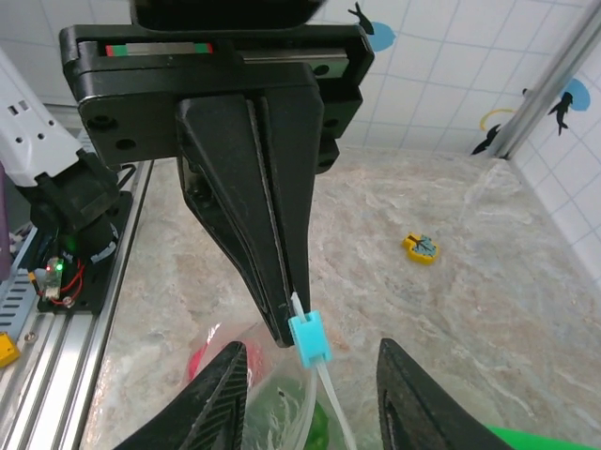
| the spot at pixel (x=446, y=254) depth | 587 millimetres |
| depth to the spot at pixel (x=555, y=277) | 592 millimetres |
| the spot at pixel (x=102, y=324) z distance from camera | 432 millimetres |
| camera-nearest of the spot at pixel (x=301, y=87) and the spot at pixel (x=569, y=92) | the spot at pixel (x=301, y=87) |
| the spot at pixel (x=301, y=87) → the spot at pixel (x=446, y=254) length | 530 millimetres |
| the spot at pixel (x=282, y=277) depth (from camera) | 113 millimetres |
